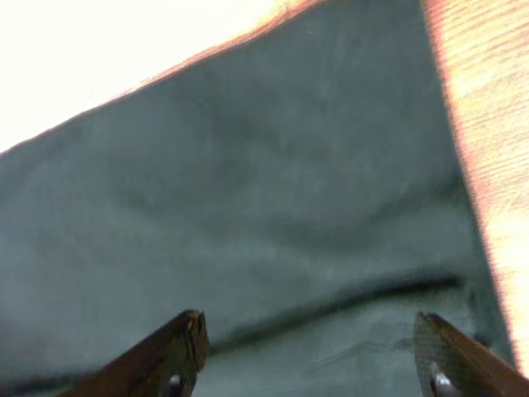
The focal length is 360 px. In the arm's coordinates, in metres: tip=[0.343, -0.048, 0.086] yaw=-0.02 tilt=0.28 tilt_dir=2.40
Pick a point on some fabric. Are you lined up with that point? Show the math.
Fabric: at (250, 189)
Where the gripper would land: (350, 217)
Offset right in the picture ~ -0.056 m
Offset up in the picture ~ 0.012 m
Picture right, in the arm's axes = (cos(yaw), sin(yaw)) = (cos(-0.02), sin(-0.02)) = (1.000, -0.020)
Picture up, in the arm's axes = (-sin(yaw), cos(yaw)) = (0.020, 1.000)
Move = offset right * picture right + offset up * picture up = -0.056 * (1.000, -0.020) + 0.012 * (0.020, 1.000) = (-0.056, 0.013) m
Target = tip + move = (0.343, -0.048) + (-0.056, 0.013) = (0.287, -0.035) m
Distance to move = sqrt((-0.056)**2 + 0.013**2) = 0.057 m
Lined up (within 0.02 m)? 0.057 >= 0.02, so no
